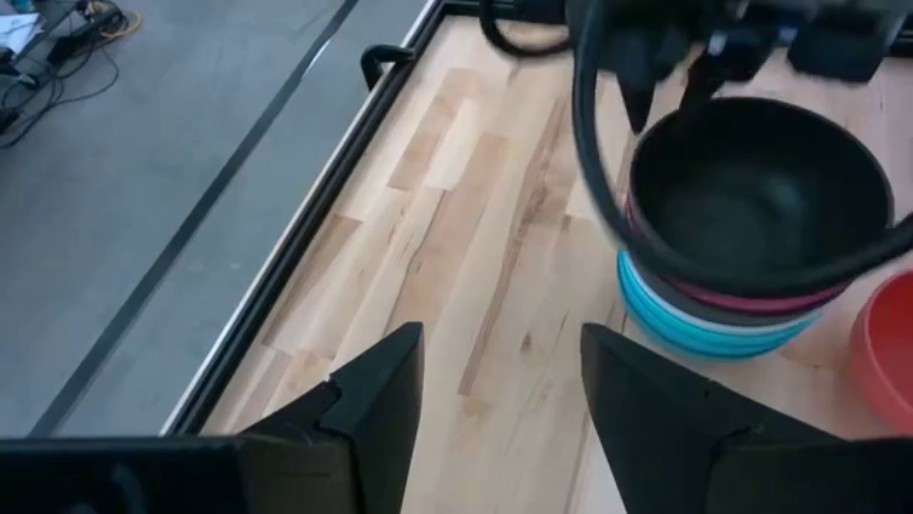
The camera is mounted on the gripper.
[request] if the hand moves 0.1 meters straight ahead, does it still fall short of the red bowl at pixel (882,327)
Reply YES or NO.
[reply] YES
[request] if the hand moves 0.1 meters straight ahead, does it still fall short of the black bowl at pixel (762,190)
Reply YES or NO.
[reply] YES
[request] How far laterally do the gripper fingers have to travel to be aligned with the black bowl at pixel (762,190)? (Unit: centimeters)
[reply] Roughly 22.3 centimeters right for the black bowl at pixel (762,190).
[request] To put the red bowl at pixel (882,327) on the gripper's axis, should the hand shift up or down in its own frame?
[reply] In the gripper's own frame, pointing straight at the red bowl at pixel (882,327) requires the gripper to move down.
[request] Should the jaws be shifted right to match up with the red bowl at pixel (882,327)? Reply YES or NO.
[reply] YES
